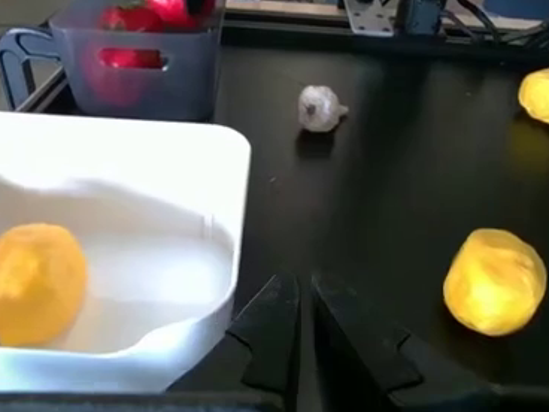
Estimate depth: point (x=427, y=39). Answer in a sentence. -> In camera coordinates, point (x=427, y=39) has a depth of 23.0 inches.
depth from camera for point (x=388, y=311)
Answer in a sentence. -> Relative to the camera, point (x=388, y=311) sits at a depth of 11.0 inches.
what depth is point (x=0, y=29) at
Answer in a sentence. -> The distance between the lens and point (x=0, y=29) is 111.1 inches.
